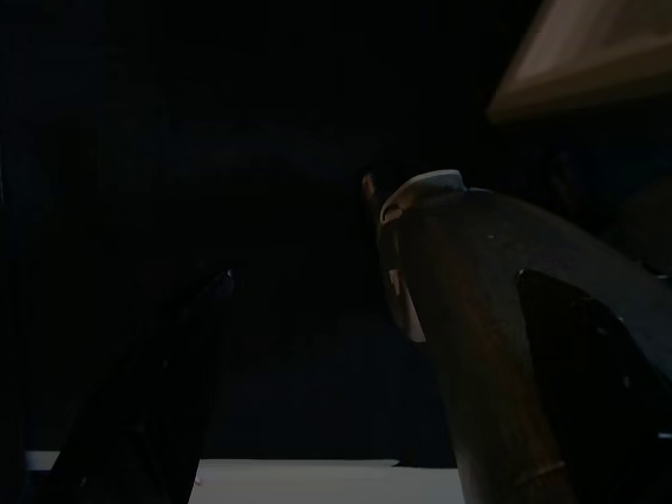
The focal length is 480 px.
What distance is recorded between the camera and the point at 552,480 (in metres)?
0.094

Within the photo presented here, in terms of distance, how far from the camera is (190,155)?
55.8 centimetres

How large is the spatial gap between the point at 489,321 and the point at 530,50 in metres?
0.415

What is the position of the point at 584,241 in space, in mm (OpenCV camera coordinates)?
(83, -4, 159)

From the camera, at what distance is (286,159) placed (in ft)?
1.868

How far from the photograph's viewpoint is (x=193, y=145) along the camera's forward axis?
1.822 ft

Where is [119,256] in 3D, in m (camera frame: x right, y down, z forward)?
(-0.262, 0.005, 0.586)

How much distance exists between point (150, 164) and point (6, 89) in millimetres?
167

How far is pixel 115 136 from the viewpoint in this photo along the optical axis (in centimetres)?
54.7

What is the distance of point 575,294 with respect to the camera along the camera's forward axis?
93 millimetres

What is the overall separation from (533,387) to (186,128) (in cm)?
52.2

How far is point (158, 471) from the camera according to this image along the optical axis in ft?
0.248

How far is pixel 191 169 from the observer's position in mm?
562

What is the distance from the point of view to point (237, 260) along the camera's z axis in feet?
1.959

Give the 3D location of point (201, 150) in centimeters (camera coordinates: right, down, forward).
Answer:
(-15.7, -11.9, 55.8)
